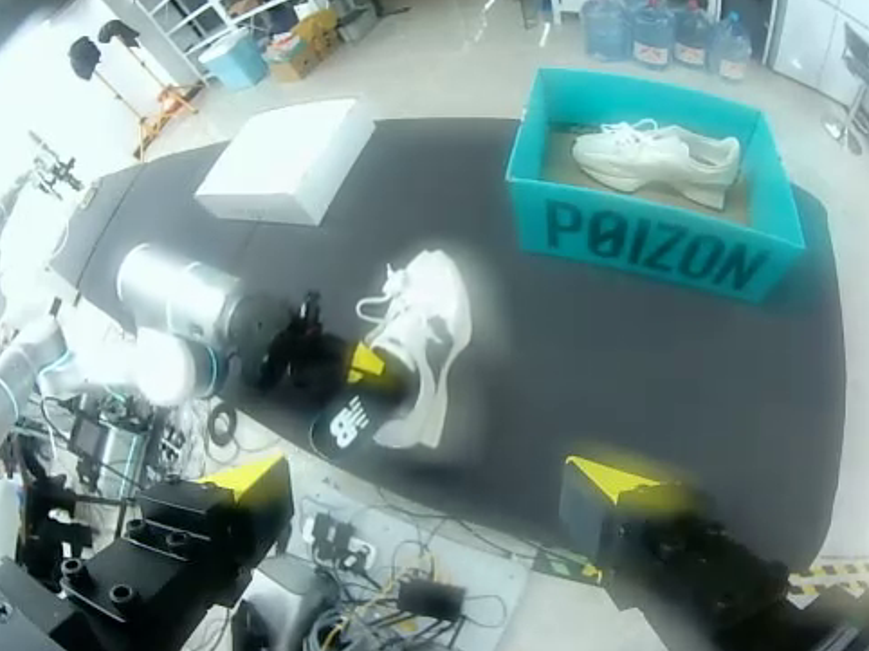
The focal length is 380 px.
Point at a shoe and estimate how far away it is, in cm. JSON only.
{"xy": [420, 330], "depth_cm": 47.4}
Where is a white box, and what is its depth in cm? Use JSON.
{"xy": [282, 168], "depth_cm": 68.3}
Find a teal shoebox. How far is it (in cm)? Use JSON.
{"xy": [734, 253], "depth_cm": 35.9}
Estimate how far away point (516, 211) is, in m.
0.49
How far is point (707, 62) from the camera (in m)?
1.48
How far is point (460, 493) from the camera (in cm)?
46.6
